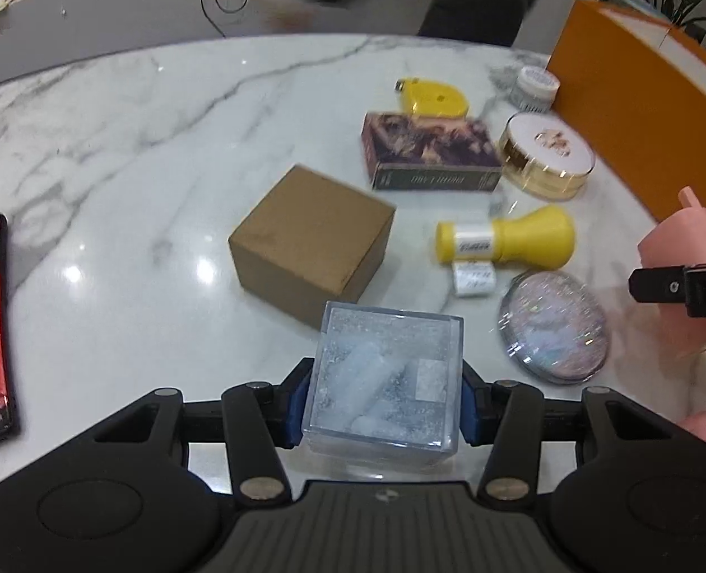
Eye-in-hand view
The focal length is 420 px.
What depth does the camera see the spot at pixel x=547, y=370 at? Maybe 200 millimeters.
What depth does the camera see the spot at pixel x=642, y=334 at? Maybe 227 millimeters.
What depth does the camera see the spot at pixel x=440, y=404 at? Maybe 119 millimeters.
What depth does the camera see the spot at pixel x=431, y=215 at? Maybe 262 millimeters.
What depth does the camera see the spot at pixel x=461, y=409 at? Maybe 118 millimeters.
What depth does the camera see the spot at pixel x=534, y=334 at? Maybe 209 millimeters.
